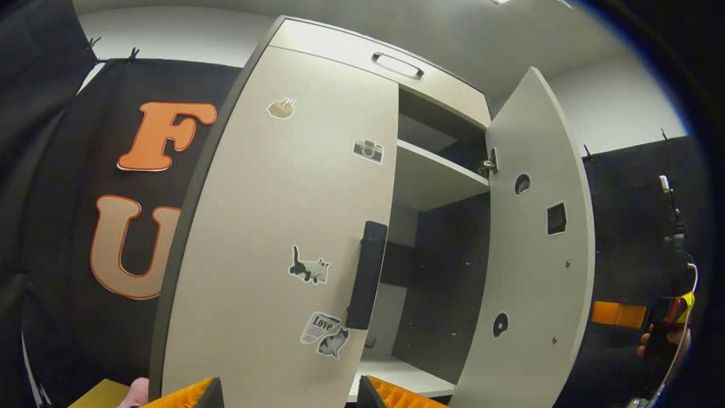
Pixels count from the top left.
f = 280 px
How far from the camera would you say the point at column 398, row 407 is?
0.097 meters
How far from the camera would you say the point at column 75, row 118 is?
0.481 meters
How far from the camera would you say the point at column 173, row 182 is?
0.637 meters
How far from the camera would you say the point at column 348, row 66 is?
0.466 meters
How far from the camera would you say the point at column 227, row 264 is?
0.285 meters
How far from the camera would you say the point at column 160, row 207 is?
0.603 meters
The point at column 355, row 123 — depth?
0.420 meters
